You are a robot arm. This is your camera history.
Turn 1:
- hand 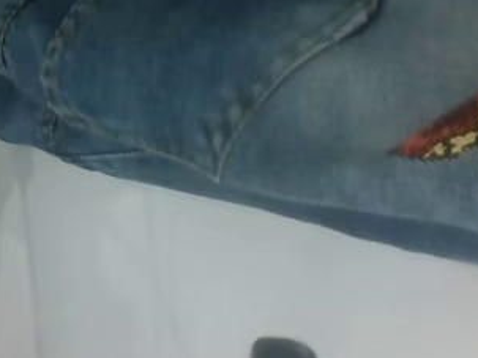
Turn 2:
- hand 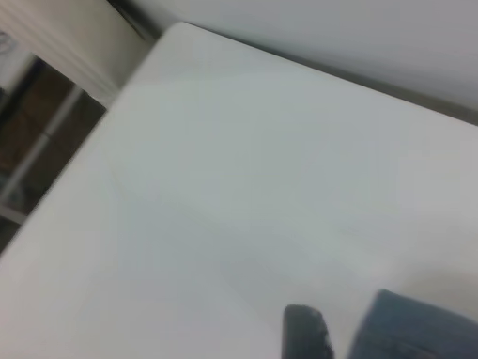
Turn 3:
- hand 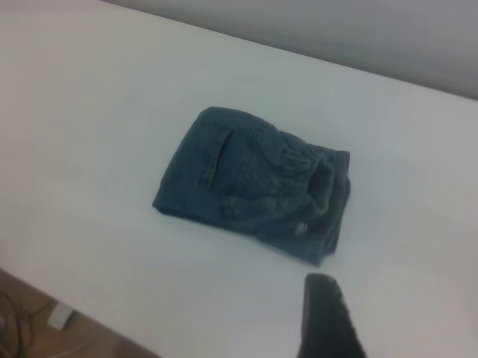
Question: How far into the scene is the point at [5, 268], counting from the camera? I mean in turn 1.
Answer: 52.4 centimeters

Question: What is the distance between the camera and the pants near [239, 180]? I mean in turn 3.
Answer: 66.6 centimeters

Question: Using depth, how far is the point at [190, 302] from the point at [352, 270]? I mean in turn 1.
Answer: 9.3 centimeters

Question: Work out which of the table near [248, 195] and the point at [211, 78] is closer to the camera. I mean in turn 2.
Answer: the table near [248, 195]

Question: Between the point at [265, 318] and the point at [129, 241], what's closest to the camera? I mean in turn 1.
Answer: the point at [265, 318]

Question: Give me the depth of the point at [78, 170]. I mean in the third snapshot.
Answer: 75.8 centimeters

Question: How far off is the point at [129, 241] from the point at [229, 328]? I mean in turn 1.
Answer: 7.2 centimeters

